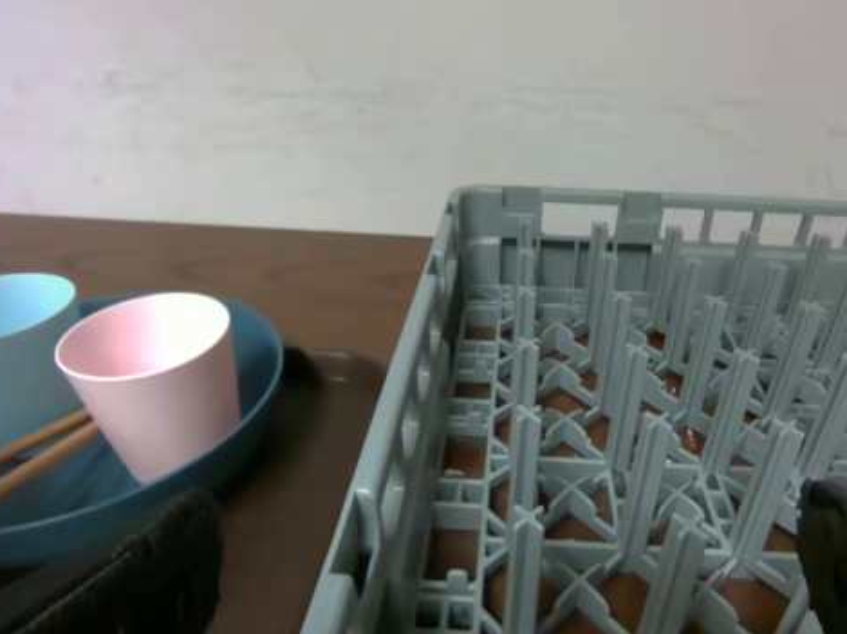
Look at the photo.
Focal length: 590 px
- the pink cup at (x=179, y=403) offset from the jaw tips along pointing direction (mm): 156
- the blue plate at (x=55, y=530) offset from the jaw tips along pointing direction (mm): 106
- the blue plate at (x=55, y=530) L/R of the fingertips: left
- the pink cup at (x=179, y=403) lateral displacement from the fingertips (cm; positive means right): -14.7
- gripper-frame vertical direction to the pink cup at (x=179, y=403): down
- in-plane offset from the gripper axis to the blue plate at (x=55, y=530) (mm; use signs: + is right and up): [-180, -104]
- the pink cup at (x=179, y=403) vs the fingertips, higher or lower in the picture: higher
